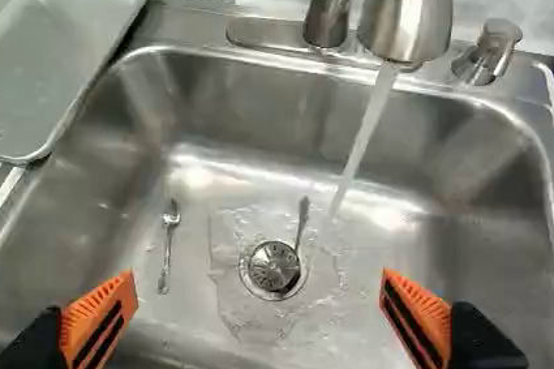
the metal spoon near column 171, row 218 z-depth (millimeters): 538
